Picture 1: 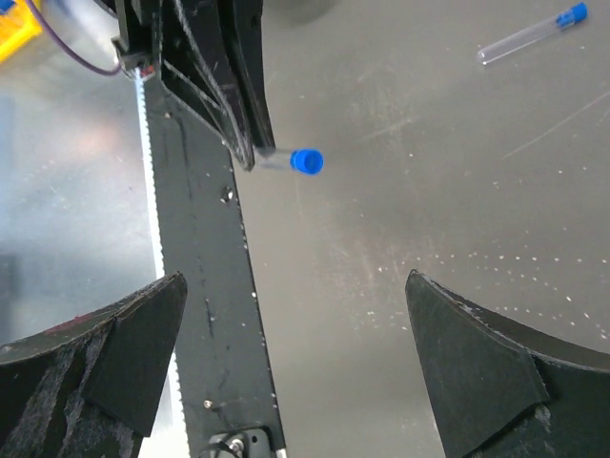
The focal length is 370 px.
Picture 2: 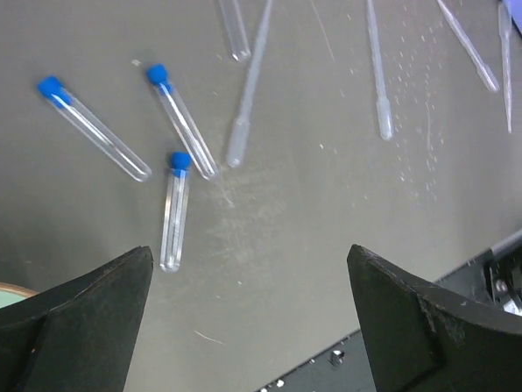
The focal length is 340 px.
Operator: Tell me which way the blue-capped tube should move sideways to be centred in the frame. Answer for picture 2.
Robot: Right.
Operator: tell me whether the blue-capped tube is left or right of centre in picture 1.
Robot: Right.
